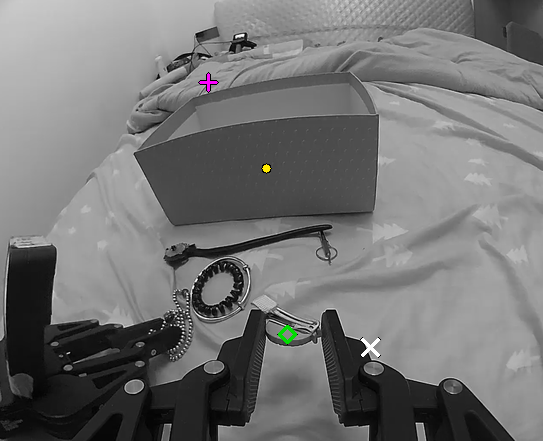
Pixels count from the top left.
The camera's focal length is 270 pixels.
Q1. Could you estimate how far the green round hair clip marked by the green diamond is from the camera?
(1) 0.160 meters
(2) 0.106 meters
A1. (2) 0.106 meters

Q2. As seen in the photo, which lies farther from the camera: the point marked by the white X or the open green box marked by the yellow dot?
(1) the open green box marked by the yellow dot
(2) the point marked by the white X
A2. (1) the open green box marked by the yellow dot

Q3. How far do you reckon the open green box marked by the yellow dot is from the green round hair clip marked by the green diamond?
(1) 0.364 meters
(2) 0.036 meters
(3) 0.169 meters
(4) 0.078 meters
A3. (3) 0.169 meters

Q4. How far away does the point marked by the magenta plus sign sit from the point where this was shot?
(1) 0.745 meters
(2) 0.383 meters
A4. (1) 0.745 meters

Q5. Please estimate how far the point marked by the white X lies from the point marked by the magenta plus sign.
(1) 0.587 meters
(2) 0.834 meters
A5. (2) 0.834 meters

